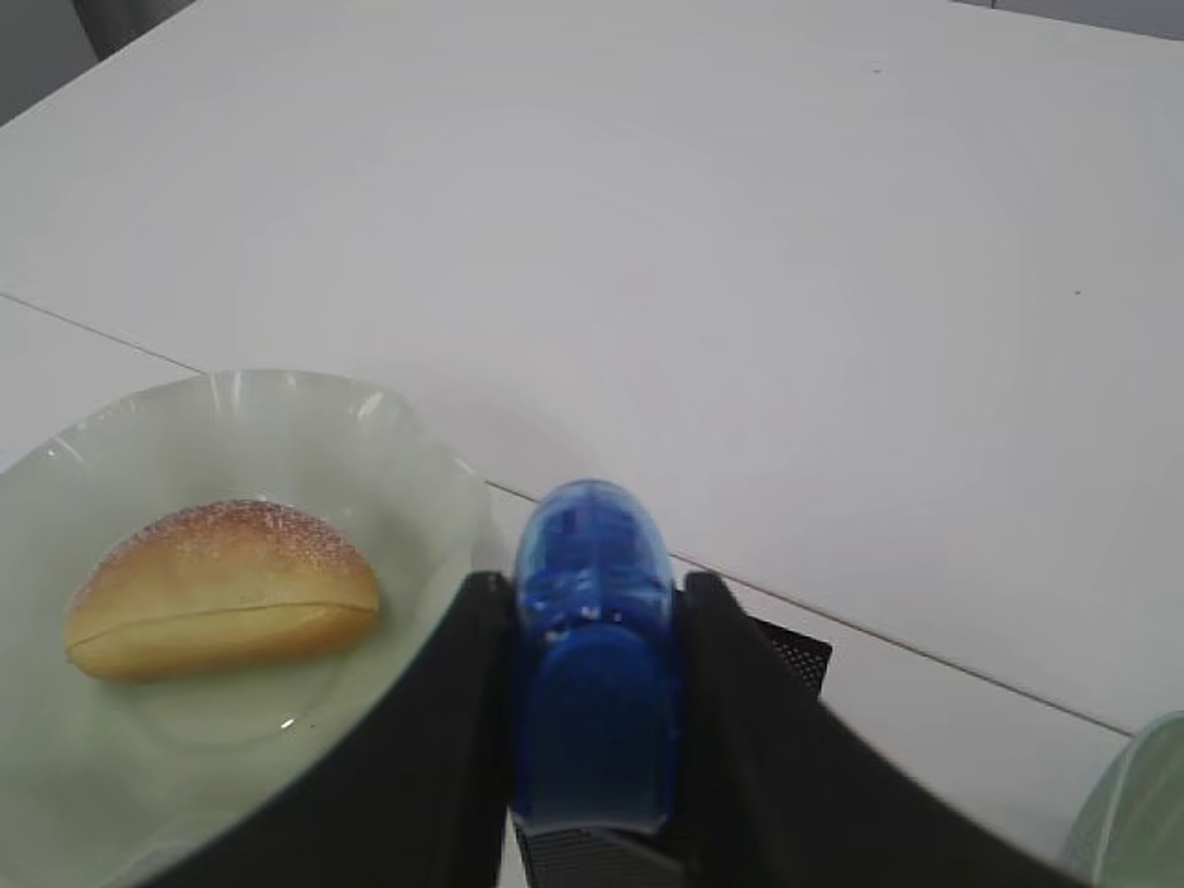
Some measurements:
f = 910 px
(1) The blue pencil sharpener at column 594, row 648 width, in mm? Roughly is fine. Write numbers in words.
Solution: seventeen millimetres
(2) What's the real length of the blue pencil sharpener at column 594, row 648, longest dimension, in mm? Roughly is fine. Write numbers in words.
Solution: forty-one millimetres
